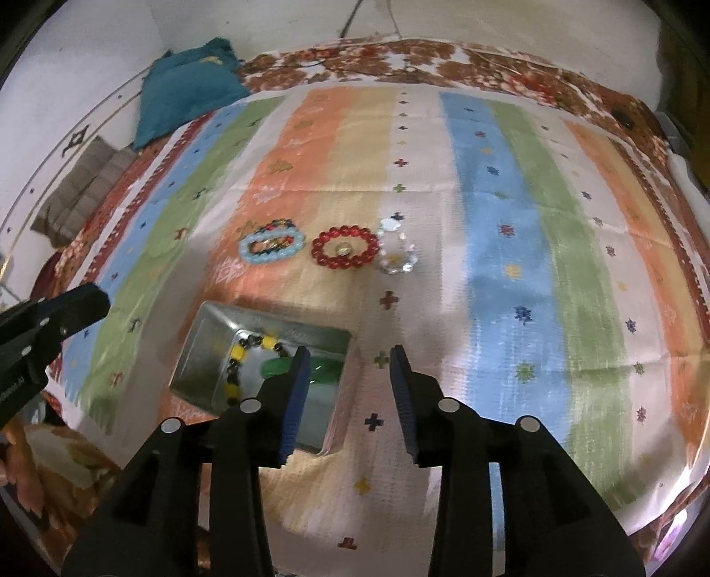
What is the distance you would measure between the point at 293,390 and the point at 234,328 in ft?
0.633

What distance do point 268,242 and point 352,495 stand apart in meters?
0.285

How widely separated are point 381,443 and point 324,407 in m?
0.058

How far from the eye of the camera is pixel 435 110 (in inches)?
17.64

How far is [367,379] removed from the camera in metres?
0.229

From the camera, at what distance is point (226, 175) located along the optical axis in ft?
1.343

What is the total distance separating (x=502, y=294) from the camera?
0.253 meters

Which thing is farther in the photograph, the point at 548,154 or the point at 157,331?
the point at 548,154

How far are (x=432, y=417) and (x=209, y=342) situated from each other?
0.711 ft

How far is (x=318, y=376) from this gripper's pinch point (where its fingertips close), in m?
0.116

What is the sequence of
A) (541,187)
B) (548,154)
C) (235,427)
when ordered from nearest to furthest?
(235,427), (541,187), (548,154)

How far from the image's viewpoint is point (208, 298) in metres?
0.286

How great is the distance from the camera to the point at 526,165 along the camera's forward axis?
1.146 feet

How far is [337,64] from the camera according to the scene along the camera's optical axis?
60.9 cm

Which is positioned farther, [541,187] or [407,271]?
[541,187]

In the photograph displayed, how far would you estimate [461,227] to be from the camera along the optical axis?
29.9 cm

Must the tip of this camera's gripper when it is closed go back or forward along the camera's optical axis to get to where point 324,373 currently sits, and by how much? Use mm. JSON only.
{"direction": "forward", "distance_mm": 105}

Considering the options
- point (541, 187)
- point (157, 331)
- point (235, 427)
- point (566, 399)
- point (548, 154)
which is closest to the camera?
point (235, 427)

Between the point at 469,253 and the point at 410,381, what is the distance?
23.0 centimetres

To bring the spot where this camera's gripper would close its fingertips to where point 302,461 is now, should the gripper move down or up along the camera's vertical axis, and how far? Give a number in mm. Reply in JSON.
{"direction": "down", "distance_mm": 110}

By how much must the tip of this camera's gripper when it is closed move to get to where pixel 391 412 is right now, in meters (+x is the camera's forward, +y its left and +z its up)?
(0.080, -0.030, -0.065)

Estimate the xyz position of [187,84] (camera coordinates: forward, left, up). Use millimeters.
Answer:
(528, 501, 617)

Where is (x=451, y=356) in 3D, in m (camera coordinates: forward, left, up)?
(0.225, -0.086, -0.058)

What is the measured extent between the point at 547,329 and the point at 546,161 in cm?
32.8

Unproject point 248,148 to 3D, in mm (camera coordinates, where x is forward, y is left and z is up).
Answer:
(443, 201, 269)

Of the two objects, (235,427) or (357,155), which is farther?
(357,155)

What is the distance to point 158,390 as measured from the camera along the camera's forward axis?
23.2cm
